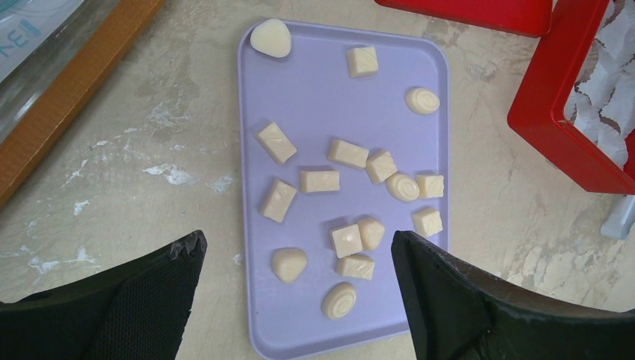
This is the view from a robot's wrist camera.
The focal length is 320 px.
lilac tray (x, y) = column 314, row 105
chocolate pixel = column 320, row 180
